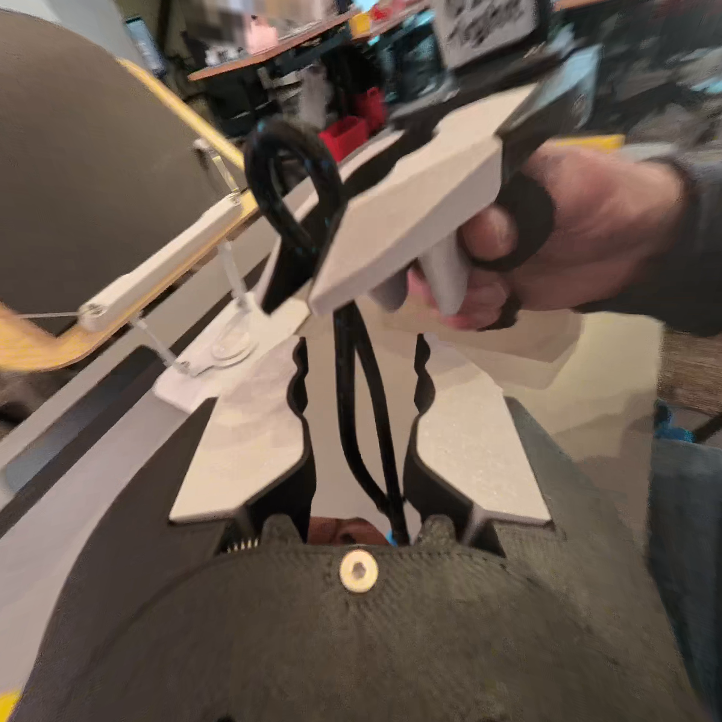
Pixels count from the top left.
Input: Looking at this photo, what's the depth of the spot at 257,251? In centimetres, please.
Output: 64.2 cm.
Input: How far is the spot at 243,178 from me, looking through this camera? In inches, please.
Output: Roughly 15.0 in.
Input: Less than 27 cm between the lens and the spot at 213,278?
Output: No
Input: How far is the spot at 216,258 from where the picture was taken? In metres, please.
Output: About 0.664 m.
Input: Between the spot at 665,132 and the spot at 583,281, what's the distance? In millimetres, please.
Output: It's about 2736 mm.
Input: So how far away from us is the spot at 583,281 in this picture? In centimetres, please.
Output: That's 16.6 cm.
